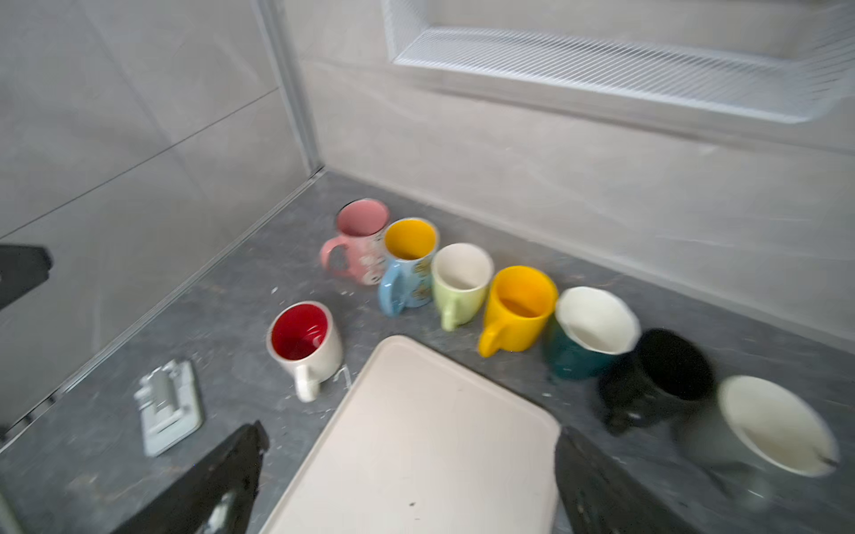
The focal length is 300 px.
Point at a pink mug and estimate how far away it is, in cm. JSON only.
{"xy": [363, 217], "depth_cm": 51.2}
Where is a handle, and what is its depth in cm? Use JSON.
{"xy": [307, 388], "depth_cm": 38.1}
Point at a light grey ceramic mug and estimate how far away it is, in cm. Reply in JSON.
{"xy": [761, 430], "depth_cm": 29.6}
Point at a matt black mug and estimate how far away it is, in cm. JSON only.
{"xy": [648, 401], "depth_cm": 32.9}
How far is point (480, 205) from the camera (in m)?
0.639
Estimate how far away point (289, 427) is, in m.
0.403
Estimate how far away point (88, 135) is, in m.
0.438
